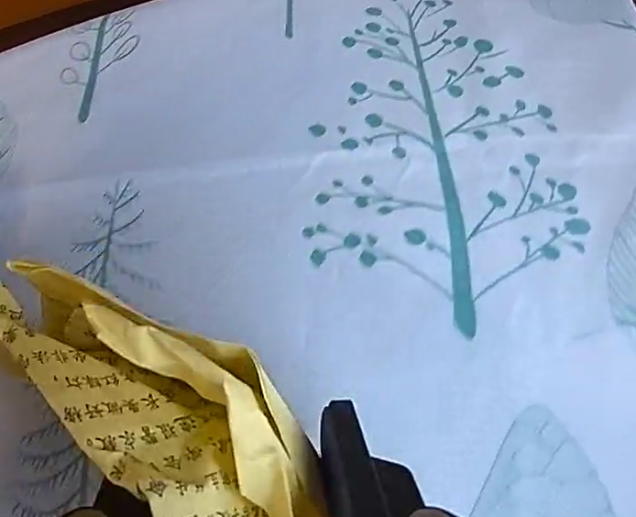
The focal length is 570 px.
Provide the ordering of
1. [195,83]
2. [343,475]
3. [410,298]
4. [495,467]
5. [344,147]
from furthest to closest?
[195,83], [344,147], [410,298], [495,467], [343,475]

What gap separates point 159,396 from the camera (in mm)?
109

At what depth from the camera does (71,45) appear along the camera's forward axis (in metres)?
0.239

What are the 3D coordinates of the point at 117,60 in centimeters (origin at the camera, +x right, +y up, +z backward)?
(-8.6, 8.8, -22.5)

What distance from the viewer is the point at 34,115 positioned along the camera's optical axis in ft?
0.744

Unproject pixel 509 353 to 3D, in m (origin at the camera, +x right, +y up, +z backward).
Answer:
(0.052, -0.025, -0.143)

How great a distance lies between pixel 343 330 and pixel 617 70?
128mm

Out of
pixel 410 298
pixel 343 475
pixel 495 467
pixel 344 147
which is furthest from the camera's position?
pixel 344 147

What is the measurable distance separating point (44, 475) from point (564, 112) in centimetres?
20.7

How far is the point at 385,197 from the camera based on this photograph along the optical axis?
16.9 cm

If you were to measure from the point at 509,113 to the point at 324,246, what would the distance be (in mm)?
74

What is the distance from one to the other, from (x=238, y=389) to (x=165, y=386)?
1.8 centimetres

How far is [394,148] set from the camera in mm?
175

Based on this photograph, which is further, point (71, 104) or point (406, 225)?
point (71, 104)

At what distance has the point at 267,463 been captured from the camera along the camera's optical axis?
0.100 meters

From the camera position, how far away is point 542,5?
18.3 centimetres

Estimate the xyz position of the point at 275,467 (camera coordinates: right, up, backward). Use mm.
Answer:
(-7, -39, -100)

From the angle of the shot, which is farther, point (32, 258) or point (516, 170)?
point (32, 258)

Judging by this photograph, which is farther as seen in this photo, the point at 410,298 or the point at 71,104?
the point at 71,104

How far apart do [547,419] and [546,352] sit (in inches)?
0.70

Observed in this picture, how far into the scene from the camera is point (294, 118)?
0.618 ft

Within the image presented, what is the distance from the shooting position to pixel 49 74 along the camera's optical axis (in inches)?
9.26

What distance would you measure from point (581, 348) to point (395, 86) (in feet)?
0.340
